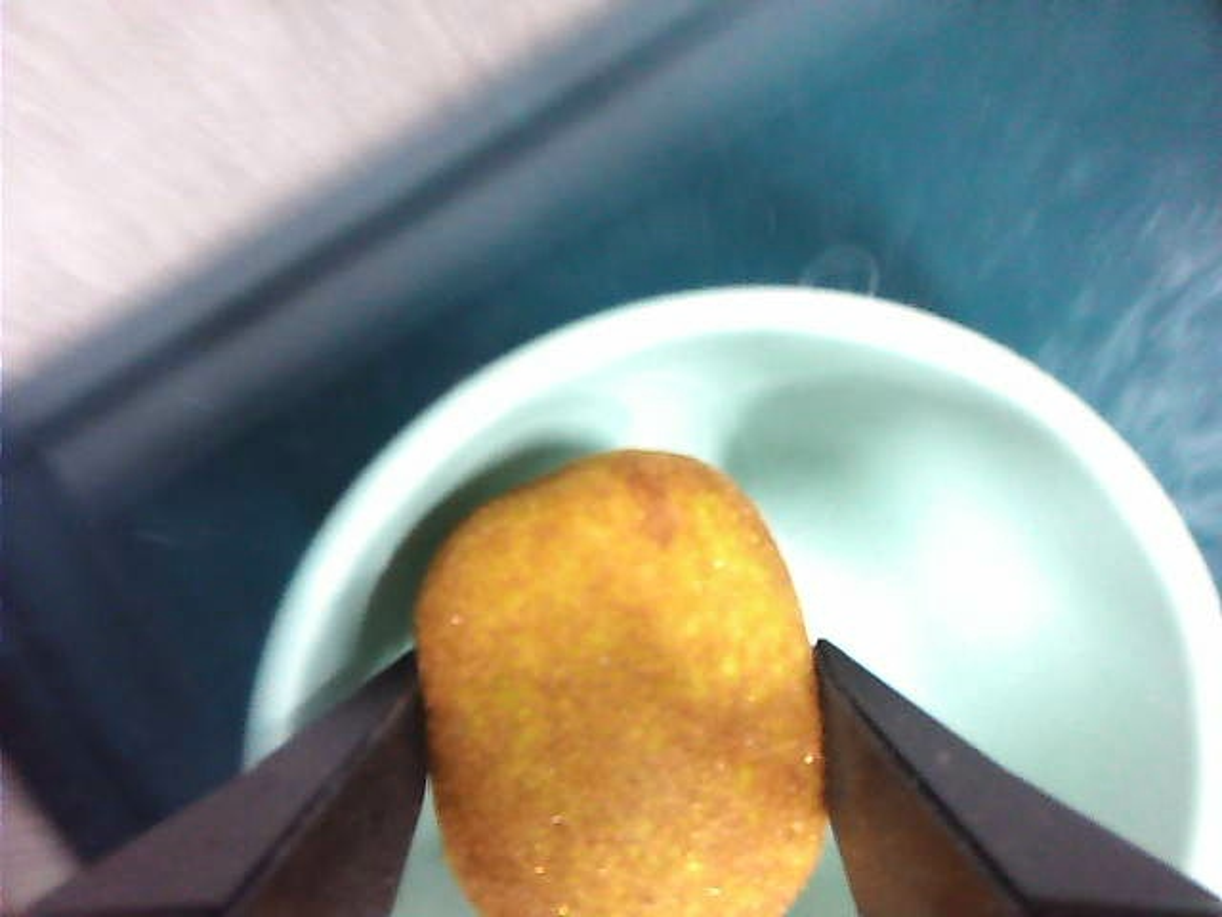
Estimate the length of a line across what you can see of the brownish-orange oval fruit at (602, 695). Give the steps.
True size ~ 4.8 cm
Opposite edges: (427, 718), (814, 669)
Size in the image = sqrt((814 - 427)**2 + (718 - 669)**2) = 390 px
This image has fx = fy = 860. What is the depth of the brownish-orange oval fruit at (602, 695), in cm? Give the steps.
Depth = focal length * true size / size in the image = 860 * 4.8 / 390 = 10.6 cm
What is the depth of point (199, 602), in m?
0.16
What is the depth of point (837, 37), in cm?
15.6
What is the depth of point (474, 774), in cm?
10.1
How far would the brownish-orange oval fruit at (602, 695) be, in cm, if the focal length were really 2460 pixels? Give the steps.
Depth = focal length * true size / size in the image = 2460 * 4.8 / 390 = 30.3 cm
